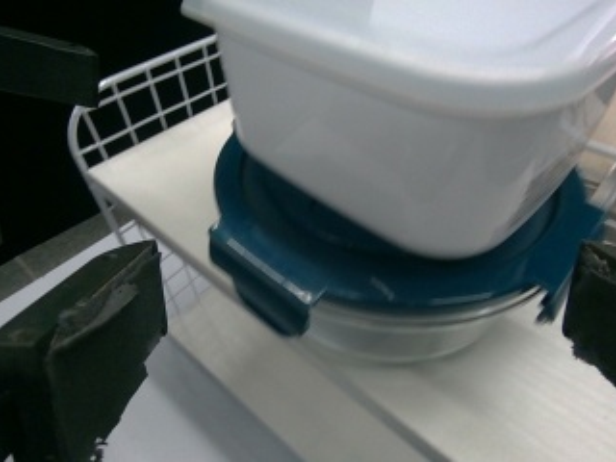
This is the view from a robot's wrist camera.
distance from the surface at [399, 270] to the surface at [397, 420]? Tell me briefly.
Answer: That's roughly 7.1 centimetres.
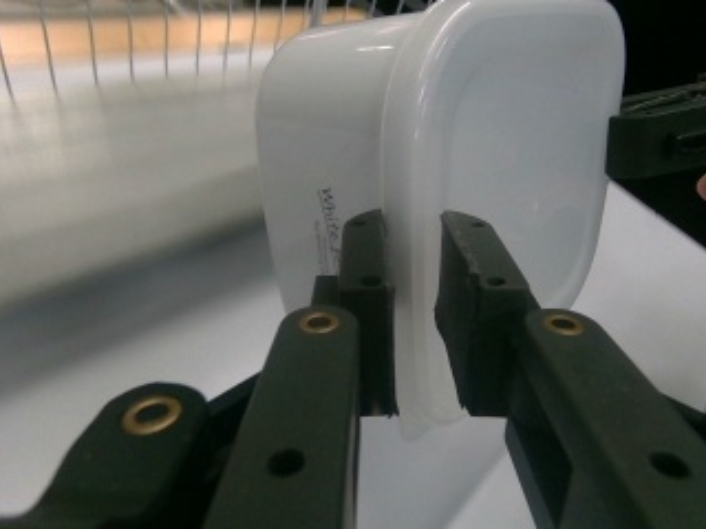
distance from the surface at [98, 144] to the surface at [380, 483]? Tell me briefly.
Answer: That's roughly 26.3 centimetres.
